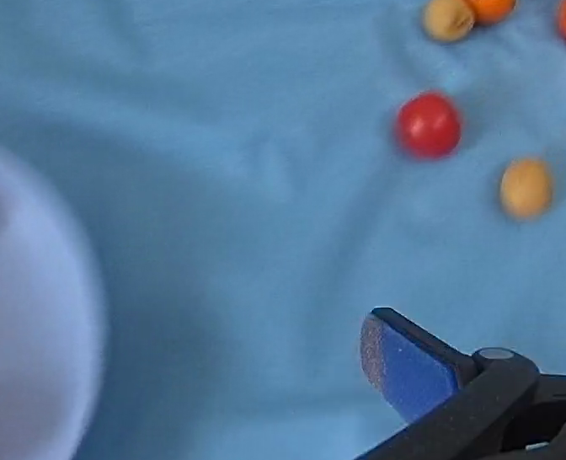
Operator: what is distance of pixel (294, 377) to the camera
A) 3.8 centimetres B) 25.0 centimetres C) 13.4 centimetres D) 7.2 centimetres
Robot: B) 25.0 centimetres
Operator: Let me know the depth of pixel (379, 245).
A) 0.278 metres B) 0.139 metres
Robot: A) 0.278 metres
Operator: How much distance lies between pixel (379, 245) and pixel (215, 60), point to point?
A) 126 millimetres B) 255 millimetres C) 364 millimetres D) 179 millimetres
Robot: A) 126 millimetres
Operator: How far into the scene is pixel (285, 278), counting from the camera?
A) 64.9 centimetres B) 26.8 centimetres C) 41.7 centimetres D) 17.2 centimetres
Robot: B) 26.8 centimetres
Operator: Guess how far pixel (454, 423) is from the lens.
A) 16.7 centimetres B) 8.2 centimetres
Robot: B) 8.2 centimetres
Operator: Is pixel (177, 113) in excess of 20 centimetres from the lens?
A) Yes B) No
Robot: A) Yes
